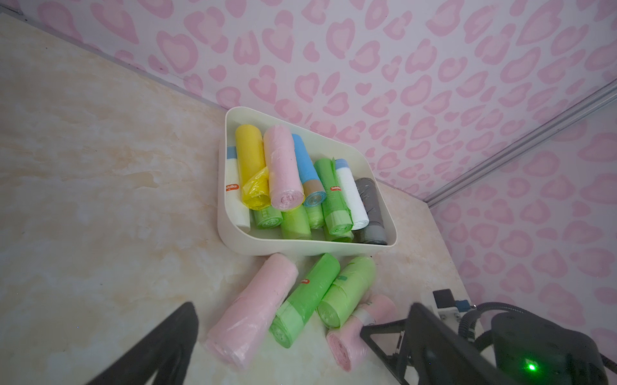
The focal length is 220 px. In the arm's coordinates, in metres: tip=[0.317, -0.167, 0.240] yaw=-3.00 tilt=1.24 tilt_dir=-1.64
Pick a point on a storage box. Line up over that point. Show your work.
Storage box: at (262, 242)
Going straight down, the gripper lands at: (195, 361)
Error right in the picture ≈ 0.035 m
Error up in the picture ≈ 0.117 m
Picture right, in the arm's axes = (cos(yaw), sin(yaw)) = (cos(-3.00), sin(-3.00)) = (-0.990, -0.141)
Picture up, in the arm's axes = (-sin(yaw), cos(yaw)) = (0.141, -0.990)
Move = error right · picture right + error up · picture up = 0.035 · (-0.990, -0.141) + 0.117 · (0.141, -0.990) = (-0.018, -0.121) m
Goal = tip + move = (0.317, -0.167) + (-0.018, -0.121) = (0.299, -0.288) m
Distance to move = √((-0.018)² + (-0.121)²) = 0.122 m
Lined up before the move (within 0.02 m)? 0.122 ≥ 0.02, so no
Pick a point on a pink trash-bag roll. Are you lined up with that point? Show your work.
Pink trash-bag roll: at (234, 338)
Going straight down, the gripper lands at: (195, 361)
Error right in the picture ≈ 0.027 m
Error up in the picture ≈ 0.016 m
Picture right, in the arm's axes = (cos(yaw), sin(yaw)) = (cos(-3.00), sin(-3.00)) = (-0.990, -0.141)
Picture up, in the arm's axes = (-sin(yaw), cos(yaw)) = (0.141, -0.990)
Move = error right · picture right + error up · picture up = 0.027 · (-0.990, -0.141) + 0.016 · (0.141, -0.990) = (-0.024, -0.020) m
Goal = tip + move = (0.317, -0.167) + (-0.024, -0.020) = (0.293, -0.187) m
Distance to move = √((-0.024)² + (-0.020)²) = 0.031 m
Lined up (within 0.02 m)? 0.031 ≥ 0.02, so no
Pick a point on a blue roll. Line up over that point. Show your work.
Blue roll: at (311, 183)
Going straight down, the gripper lands at: (195, 361)
Error right in the picture ≈ 0.105 m
Error up in the picture ≈ 0.236 m
Picture right, in the arm's axes = (cos(yaw), sin(yaw)) = (cos(-3.00), sin(-3.00)) = (-0.990, -0.141)
Picture up, in the arm's axes = (-sin(yaw), cos(yaw)) = (0.141, -0.990)
Move = error right · picture right + error up · picture up = 0.105 · (-0.990, -0.141) + 0.236 · (0.141, -0.990) = (-0.071, -0.248) m
Goal = tip + move = (0.317, -0.167) + (-0.071, -0.248) = (0.246, -0.415) m
Distance to move = √((-0.071)² + (-0.248)²) = 0.258 m
Lined up before the move (within 0.02 m)? 0.258 ≥ 0.02, so no
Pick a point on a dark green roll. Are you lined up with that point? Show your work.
Dark green roll: at (337, 217)
Going straight down, the gripper lands at: (195, 361)
Error right in the picture ≈ 0.161 m
Error up in the picture ≈ 0.192 m
Picture right, in the arm's axes = (cos(yaw), sin(yaw)) = (cos(-3.00), sin(-3.00)) = (-0.990, -0.141)
Picture up, in the arm's axes = (-sin(yaw), cos(yaw)) = (0.141, -0.990)
Move = error right · picture right + error up · picture up = 0.161 · (-0.990, -0.141) + 0.192 · (0.141, -0.990) = (-0.132, -0.213) m
Goal = tip + move = (0.317, -0.167) + (-0.132, -0.213) = (0.185, -0.380) m
Distance to move = √((-0.132)² + (-0.213)²) = 0.251 m
Lined up (within 0.02 m)? 0.251 ≥ 0.02, so no
